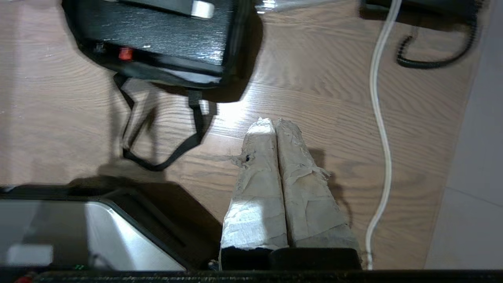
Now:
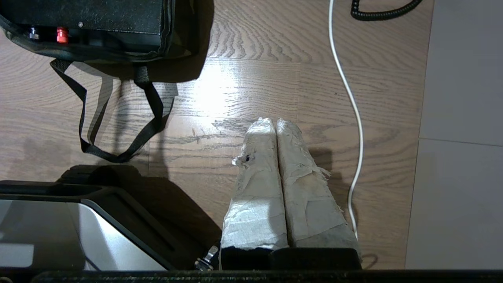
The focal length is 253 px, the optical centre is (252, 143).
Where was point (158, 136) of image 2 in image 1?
[194, 150]
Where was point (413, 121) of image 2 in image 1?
[440, 169]
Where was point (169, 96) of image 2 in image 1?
[209, 114]
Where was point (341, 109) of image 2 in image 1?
[373, 149]
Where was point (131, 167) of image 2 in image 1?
[163, 177]
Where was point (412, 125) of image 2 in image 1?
[439, 173]
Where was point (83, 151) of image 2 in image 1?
[122, 155]
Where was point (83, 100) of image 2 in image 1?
[130, 109]
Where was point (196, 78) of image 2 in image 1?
[237, 100]
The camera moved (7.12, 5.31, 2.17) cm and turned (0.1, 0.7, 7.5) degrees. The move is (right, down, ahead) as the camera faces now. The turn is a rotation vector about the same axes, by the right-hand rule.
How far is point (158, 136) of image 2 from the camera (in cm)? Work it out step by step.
Match in image 1: (194, 150)
Lens distortion: small
Corrected for the turn = (194, 150) rotated by (-0.1, -0.7, -7.5) degrees = (192, 158)
Disparity in x = 192 − 158 = 34 px
Pixels from centre = 192 − 252 = -60 px
Depth = (focal length × move right − pixels from centre × move ahead) / disparity = (253 × 7.12 − (-60) × 2.17) / 34 = (1801.36 − (-130.2)) / 34 = 1931.56 / 34 = 56.8 cm
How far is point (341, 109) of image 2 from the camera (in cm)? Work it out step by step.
Match in image 1: (373, 149)
Lens distortion: small
Corrected for the turn = (373, 149) rotated by (-0.1, -0.7, -7.5) degrees = (369, 134)
Disparity in x = 369 − 341 = 28 px
Pixels from centre = 369 − 252 = 117 px
Depth = (focal length × move right − pixels from centre × move ahead) / disparity = (253 × 7.12 − 117 × 2.17) / 28 = (1801.36 − 253.89) / 28 = 1547.47 / 28 = 55.3 cm
